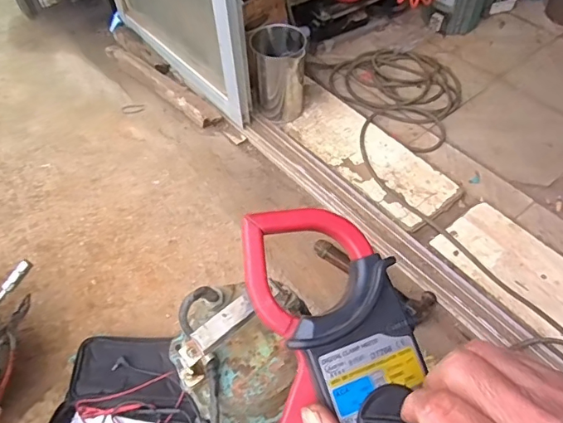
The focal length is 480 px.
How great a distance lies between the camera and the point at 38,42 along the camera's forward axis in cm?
145.3

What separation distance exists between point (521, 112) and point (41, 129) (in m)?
1.37

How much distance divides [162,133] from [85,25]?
0.61 m

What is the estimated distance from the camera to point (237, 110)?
1258 millimetres

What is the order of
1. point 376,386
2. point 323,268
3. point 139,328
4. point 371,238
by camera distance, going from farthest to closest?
point 371,238 → point 323,268 → point 139,328 → point 376,386

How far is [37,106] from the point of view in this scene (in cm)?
127.3

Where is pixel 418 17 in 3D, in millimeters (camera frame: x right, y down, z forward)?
(504, -717, 1757)

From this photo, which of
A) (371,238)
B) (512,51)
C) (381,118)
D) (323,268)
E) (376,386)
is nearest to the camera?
(376,386)

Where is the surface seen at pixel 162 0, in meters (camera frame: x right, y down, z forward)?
(-0.339, -0.600, 1.348)

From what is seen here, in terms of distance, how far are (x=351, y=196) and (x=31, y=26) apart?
3.805 ft

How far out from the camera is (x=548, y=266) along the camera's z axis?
41.27 inches

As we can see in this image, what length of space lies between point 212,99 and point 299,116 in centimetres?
25.1

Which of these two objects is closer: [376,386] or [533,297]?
[376,386]

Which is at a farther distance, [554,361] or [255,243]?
[554,361]

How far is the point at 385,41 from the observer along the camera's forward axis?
1.59m

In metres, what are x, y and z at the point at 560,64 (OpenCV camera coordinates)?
(0.961, -0.508, 1.650)

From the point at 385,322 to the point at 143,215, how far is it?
32.62 inches

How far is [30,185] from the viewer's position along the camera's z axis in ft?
3.64

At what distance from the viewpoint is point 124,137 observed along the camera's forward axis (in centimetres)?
118.6

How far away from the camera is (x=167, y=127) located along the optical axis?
1.25 metres

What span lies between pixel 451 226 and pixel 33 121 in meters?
1.08

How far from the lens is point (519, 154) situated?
1.31 metres

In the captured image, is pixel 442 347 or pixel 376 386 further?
pixel 442 347
